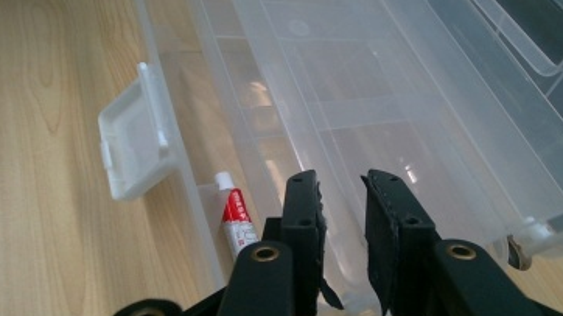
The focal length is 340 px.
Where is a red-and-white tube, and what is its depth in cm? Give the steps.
Position in the image: (237, 223)
Edges: (222, 216), (245, 207)
Size in pixels = sqrt((245 - 222)^2 + (216 - 207)^2) = 25 px
True size ≈ 1.8 cm
Distance = focal length * true size / size in pixels = 340 * 1.8 / 25 = 24.5 cm
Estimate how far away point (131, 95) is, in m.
0.210
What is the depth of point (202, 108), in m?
0.319
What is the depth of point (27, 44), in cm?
29.1
